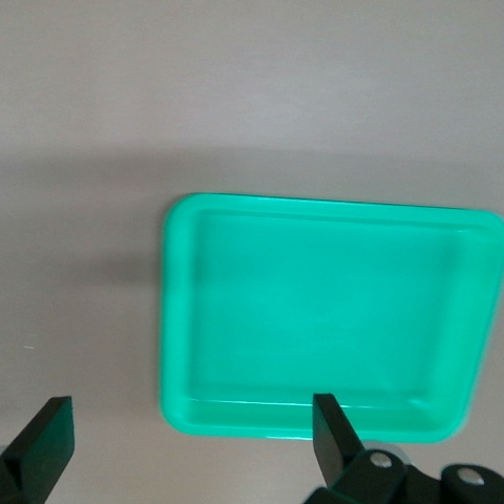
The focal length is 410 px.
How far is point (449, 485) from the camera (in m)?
0.09
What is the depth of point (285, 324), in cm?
43.3
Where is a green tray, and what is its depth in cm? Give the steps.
Location: (362, 303)
Endpoints: (161, 311), (490, 329)
Apparent size = √((490 − 161)² + (329 − 311)²) = 329 px
Physical size ≈ 33.6 cm
Depth = focal length × physical size ÷ apparent size = 410 × 33.6 ÷ 329 = 41.9 cm
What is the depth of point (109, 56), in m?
0.36
